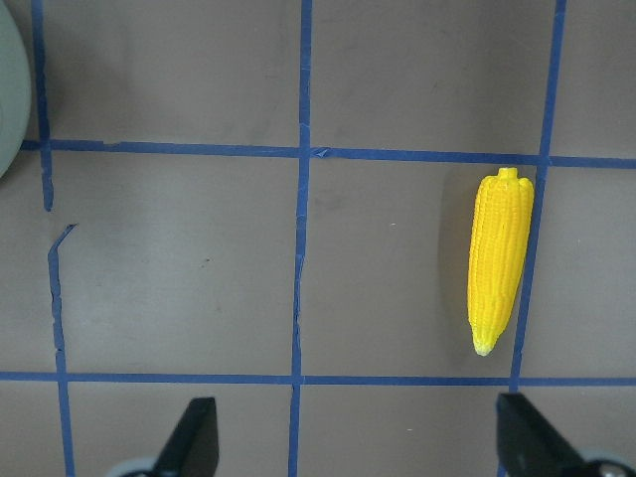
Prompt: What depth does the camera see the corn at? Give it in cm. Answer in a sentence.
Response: By my estimate, the corn is 41.5 centimeters from the camera.

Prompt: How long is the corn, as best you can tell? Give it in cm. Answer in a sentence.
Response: Measured end to end, the corn is approximately 18.7 centimeters.

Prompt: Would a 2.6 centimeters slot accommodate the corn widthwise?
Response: No.

